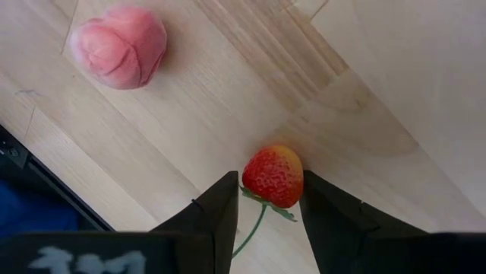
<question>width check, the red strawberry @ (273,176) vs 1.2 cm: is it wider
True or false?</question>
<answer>True</answer>
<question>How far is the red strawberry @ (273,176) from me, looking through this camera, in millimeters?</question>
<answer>Around 94 mm</answer>
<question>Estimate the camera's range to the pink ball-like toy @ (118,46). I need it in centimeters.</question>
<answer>Around 8.3 cm</answer>
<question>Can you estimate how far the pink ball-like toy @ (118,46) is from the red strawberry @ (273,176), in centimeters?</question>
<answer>Around 7.2 cm</answer>
